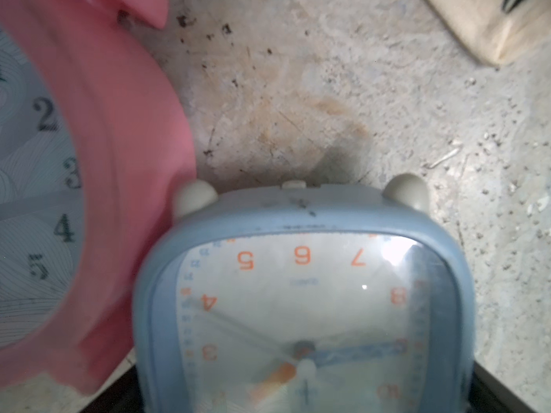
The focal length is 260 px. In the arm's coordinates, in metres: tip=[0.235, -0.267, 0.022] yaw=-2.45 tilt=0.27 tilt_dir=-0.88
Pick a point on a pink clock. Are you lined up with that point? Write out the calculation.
Pink clock: at (62, 154)
Going straight down, the gripper lands at: (302, 320)
Error right in the picture ~ -0.066 m
Error up in the picture ~ 0.066 m
Picture right, in the arm's axes = (cos(yaw), sin(yaw)) = (cos(-2.45), sin(-2.45)) = (-0.770, -0.638)
Picture up, in the arm's axes = (-sin(yaw), cos(yaw)) = (0.638, -0.770)
Move = error right * picture right + error up * picture up = -0.066 * (-0.770, -0.638) + 0.066 * (0.638, -0.770) = (0.093, -0.009) m
Target = tip + move = (0.235, -0.267) + (0.093, -0.009) = (0.328, -0.276) m
Length of the move = sqrt(0.093**2 + (-0.009)**2) = 0.093 m
Lined up (within 0.02 m)? 0.093 >= 0.02, so no
